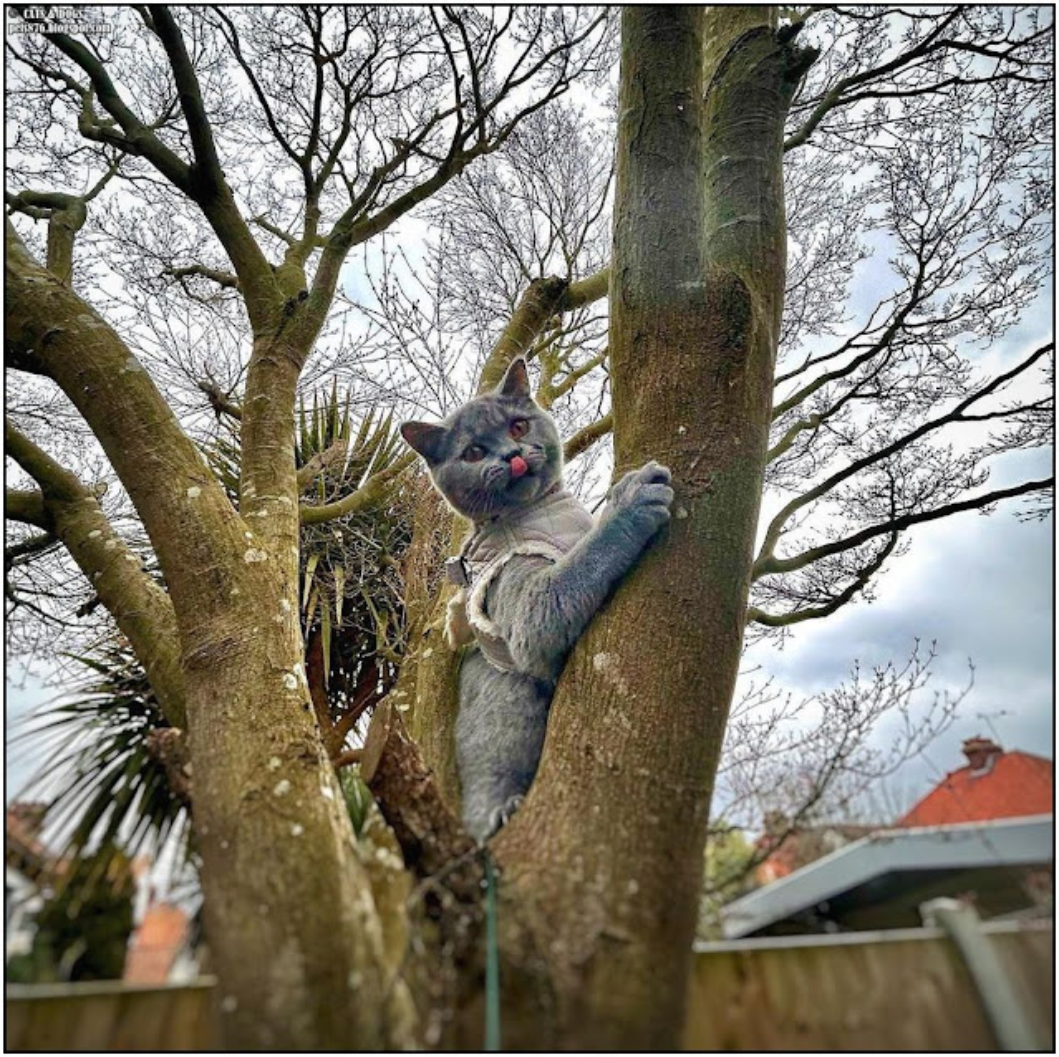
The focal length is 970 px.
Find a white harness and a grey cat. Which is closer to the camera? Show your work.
White harness: pixel (491, 557), depth ≈ 87.9 cm
Grey cat: pixel (521, 579), depth ≈ 78.6 cm
Depths: 78.6 < 87.9
Closer to the camera: grey cat
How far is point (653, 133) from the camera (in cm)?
74.1
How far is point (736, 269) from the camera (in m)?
0.700
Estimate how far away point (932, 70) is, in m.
1.197
